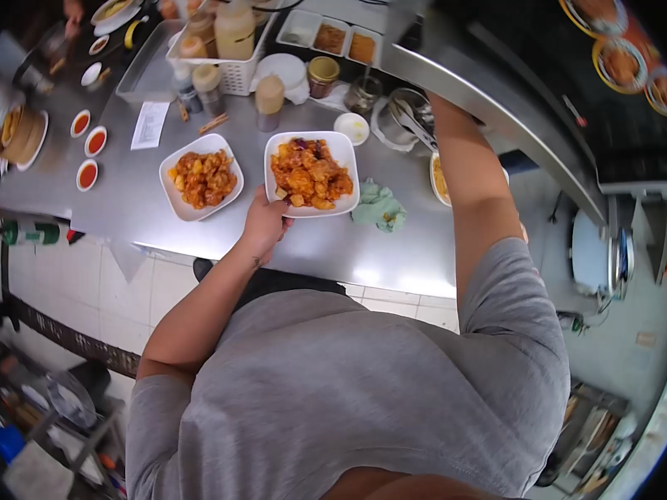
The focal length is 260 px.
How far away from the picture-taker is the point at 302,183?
1.207 feet

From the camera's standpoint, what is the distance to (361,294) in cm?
142.9

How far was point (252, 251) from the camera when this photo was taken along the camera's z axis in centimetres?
32.4

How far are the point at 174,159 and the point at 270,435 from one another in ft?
1.600

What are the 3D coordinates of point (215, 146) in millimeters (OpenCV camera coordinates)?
(-226, -202, 427)

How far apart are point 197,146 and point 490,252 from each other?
50.5 cm

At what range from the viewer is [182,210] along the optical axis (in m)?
0.402

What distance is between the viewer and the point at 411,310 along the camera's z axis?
1.593m

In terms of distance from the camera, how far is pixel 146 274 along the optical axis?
1131 mm

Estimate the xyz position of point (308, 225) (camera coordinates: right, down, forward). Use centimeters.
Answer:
(-7.3, -7.1, 74.0)

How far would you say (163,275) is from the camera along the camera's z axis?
1.166 meters

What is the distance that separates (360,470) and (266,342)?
13.9cm

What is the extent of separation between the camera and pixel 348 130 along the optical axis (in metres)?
0.508

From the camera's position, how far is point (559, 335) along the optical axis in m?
0.142

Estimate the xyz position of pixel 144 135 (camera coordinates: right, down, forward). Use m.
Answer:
(-0.413, -0.257, 0.407)

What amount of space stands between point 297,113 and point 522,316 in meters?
0.565
